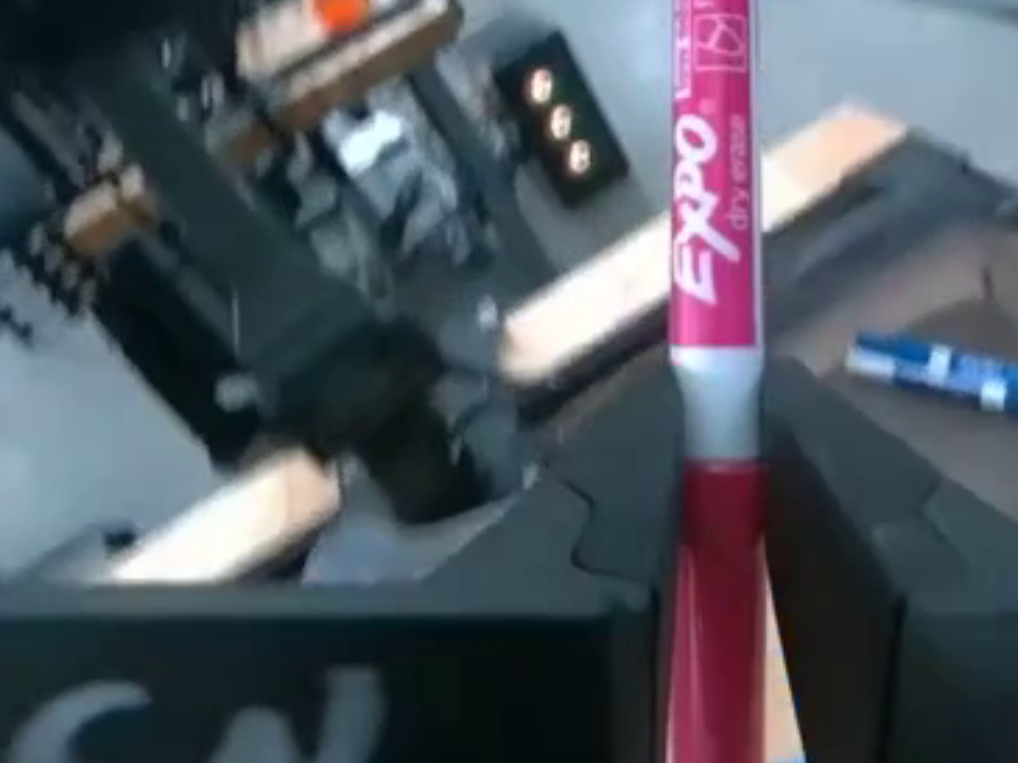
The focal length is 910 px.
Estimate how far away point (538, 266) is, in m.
2.37
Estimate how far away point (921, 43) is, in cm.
270.3
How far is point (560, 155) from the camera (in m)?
2.75
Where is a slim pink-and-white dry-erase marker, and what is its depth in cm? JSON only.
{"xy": [708, 183], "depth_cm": 10.0}
